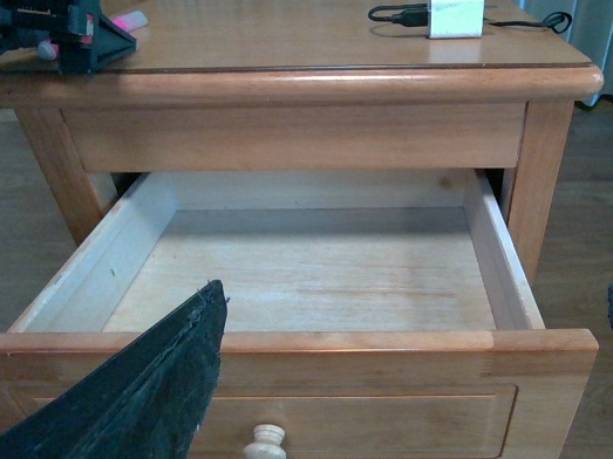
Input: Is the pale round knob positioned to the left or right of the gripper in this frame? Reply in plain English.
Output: Left, I think.
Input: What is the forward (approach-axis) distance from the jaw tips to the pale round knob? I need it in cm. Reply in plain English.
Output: Close to 8.1 centimeters.
